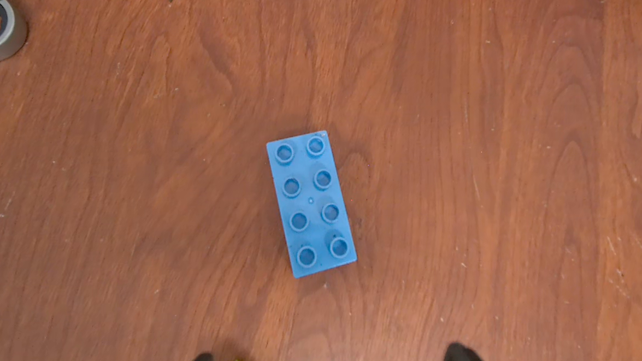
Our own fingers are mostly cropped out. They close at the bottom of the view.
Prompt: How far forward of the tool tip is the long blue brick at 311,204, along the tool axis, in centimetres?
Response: 8.6 centimetres.

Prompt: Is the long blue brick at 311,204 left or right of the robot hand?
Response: Left.

